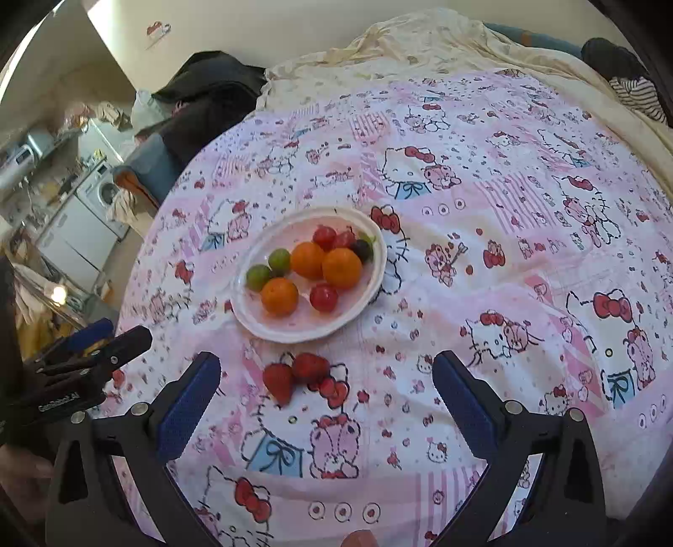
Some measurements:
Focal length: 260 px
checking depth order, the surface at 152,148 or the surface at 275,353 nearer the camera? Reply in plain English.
The surface at 275,353 is closer to the camera.

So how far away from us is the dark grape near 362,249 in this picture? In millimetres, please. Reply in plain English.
Approximately 292 mm.

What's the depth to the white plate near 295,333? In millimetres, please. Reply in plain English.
Roughly 262 mm from the viewpoint.

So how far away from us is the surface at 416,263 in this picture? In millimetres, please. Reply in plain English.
Close to 278 mm.

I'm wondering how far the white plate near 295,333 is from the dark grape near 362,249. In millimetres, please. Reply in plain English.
It's about 120 mm.

